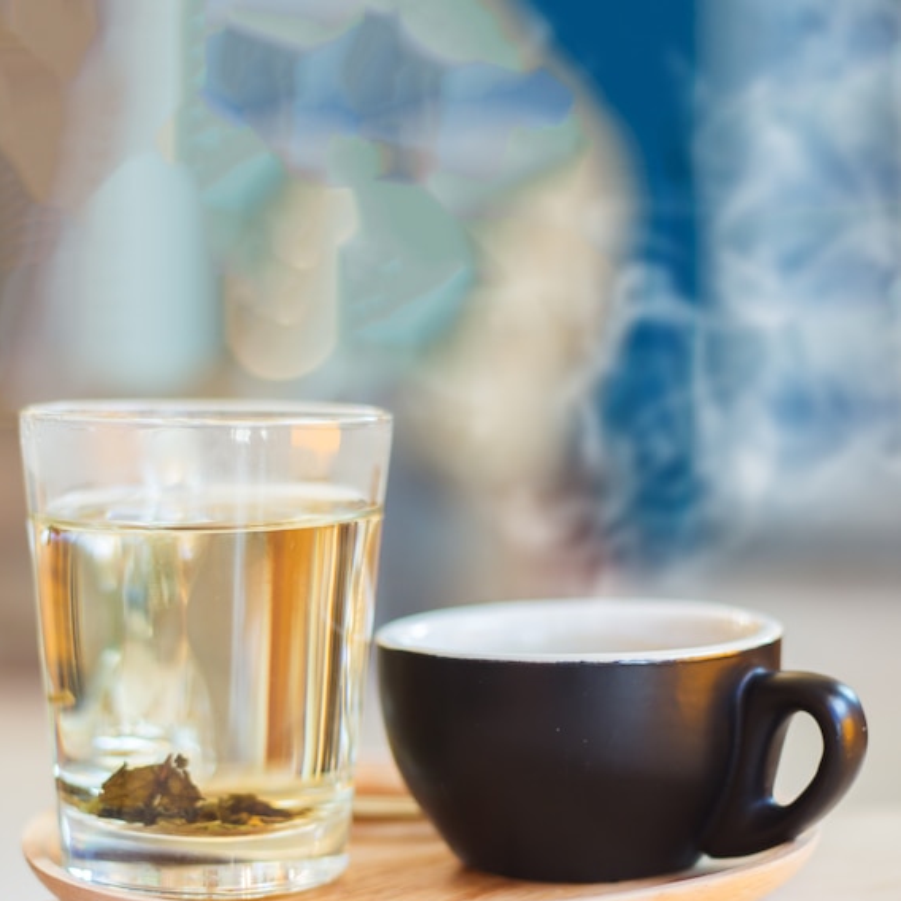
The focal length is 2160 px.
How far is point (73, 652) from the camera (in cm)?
50.9
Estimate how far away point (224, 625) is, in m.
0.500
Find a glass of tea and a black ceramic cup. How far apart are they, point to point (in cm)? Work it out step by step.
Glass of tea: at (207, 633), depth: about 49.9 cm
Black ceramic cup: at (605, 733), depth: about 48.6 cm
Offset in the image plane: about 9.3 cm
Depth offset = 49.9 - 48.6 = 1.3 cm
Distance = sqrt(offset in the image plane^2 + depth offset^2) = sqrt(9.3^2 + 1.3^2) = 9.4 cm
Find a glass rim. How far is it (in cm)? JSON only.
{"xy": [203, 413], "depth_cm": 55.3}
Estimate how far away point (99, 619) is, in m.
0.505
